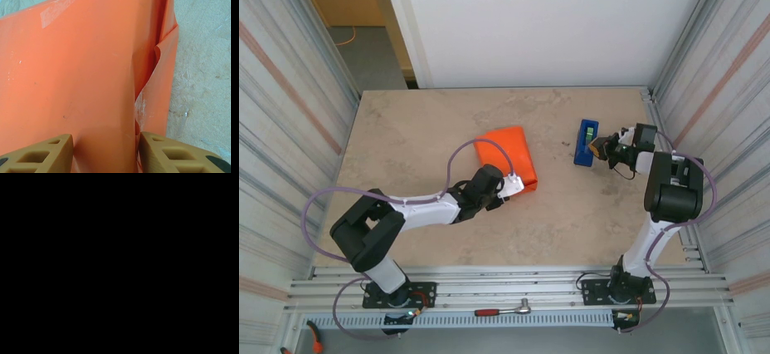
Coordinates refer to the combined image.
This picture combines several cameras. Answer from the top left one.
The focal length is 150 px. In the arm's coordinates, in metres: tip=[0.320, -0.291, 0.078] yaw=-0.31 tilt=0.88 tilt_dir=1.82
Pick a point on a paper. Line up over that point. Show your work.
Paper: at (66, 68)
Spot straight below the gripper: (105, 139)
Offset right in the picture ≈ -0.022 m
Offset up in the picture ≈ 0.045 m
Picture right, in the arm's axes = (cos(yaw), sin(yaw)) = (cos(-0.31), sin(-0.31)) = (0.952, -0.305)
Picture up, in the arm's axes = (-sin(yaw), cos(yaw)) = (0.305, 0.952)
Move = offset right · picture right + offset up · picture up = -0.022 · (0.952, -0.305) + 0.045 · (0.305, 0.952) = (-0.007, 0.050) m
New position = tip + move = (0.320, -0.291) + (-0.007, 0.050) = (0.313, -0.241) m
Length of the move = √((-0.007)² + 0.050²) = 0.050 m
Already lined up (within 0.02 m)? 0.050 ≥ 0.02, so no
